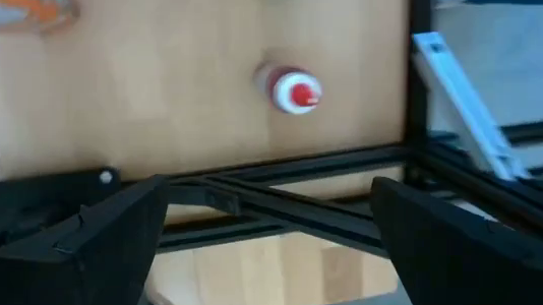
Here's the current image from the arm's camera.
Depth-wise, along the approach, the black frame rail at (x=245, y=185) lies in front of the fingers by 15 cm.
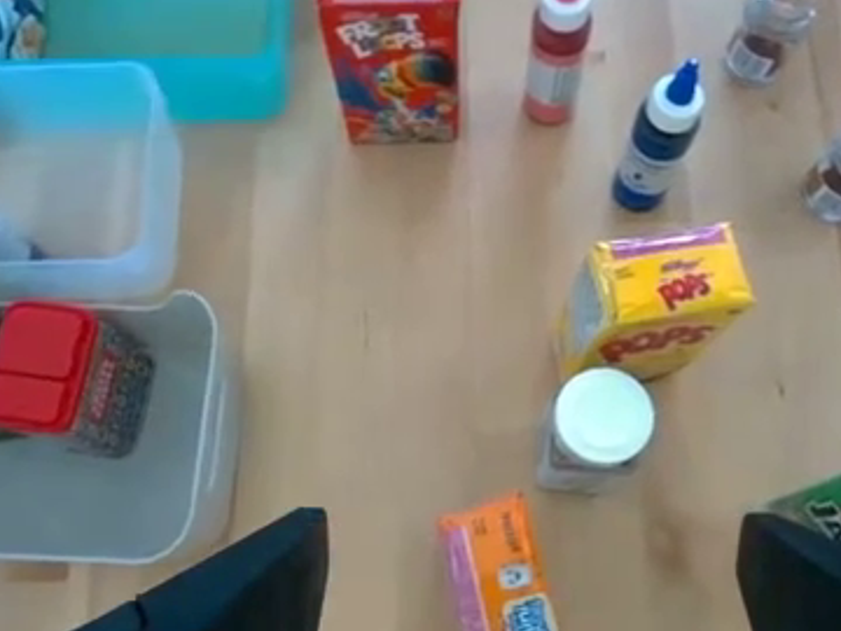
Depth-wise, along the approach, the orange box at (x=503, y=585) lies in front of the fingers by 17 cm.
